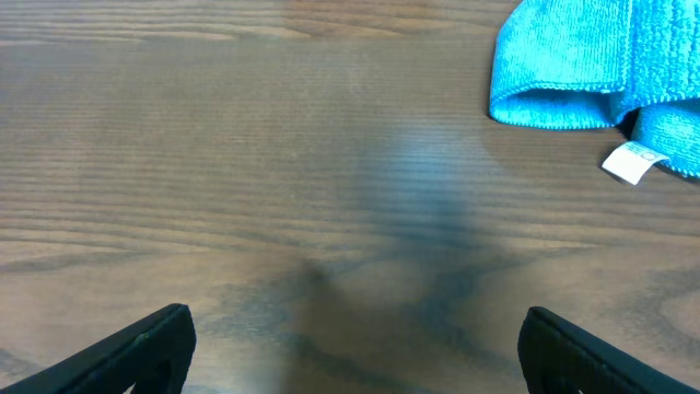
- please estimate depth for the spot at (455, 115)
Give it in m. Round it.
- 0.24m from the camera.
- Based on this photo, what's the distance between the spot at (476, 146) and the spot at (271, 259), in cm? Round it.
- Just about 15cm.
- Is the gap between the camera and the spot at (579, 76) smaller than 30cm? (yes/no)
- Yes.
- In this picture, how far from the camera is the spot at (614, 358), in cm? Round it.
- 7cm or so.
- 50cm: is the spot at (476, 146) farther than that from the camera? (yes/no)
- No.
